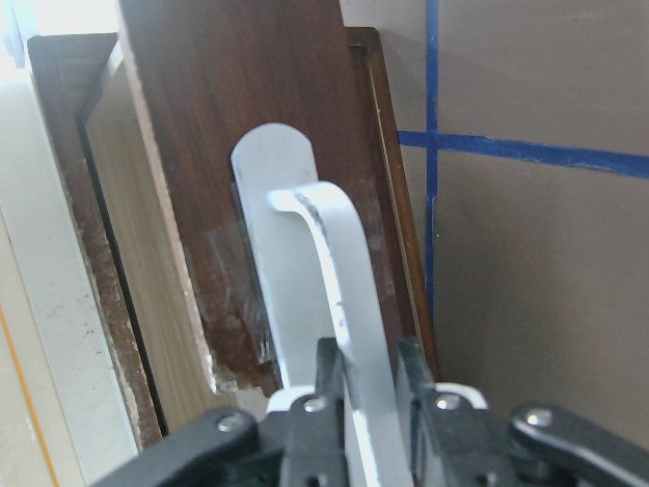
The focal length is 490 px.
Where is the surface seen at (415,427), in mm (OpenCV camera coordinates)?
(23, 46, 122)

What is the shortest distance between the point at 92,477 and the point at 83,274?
102mm

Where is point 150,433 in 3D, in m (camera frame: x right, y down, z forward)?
(-0.090, 0.098, 0.253)

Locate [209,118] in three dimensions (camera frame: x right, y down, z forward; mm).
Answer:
(-34, -37, 145)

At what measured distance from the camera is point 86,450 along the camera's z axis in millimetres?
244

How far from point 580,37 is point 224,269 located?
187 millimetres

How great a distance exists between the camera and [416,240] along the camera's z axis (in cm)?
34.1

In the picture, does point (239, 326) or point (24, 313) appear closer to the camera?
point (239, 326)

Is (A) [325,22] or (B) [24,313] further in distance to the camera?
(B) [24,313]

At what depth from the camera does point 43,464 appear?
236mm

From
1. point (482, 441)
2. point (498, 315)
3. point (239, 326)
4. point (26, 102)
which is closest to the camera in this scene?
point (482, 441)

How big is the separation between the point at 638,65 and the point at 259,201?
0.551 ft

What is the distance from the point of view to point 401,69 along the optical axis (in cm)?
31.3

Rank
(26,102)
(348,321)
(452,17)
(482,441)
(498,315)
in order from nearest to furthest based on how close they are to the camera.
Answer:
1. (482,441)
2. (348,321)
3. (26,102)
4. (452,17)
5. (498,315)

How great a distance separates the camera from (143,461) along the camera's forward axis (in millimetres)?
92

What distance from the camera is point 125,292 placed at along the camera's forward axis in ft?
0.812

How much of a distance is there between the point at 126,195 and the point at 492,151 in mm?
197

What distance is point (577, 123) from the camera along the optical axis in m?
0.225

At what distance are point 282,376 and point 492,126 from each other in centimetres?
18.6

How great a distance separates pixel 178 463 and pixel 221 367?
0.063 meters

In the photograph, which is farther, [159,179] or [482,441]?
[159,179]

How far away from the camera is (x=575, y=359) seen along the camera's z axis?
0.261 meters

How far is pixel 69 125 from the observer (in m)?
0.235
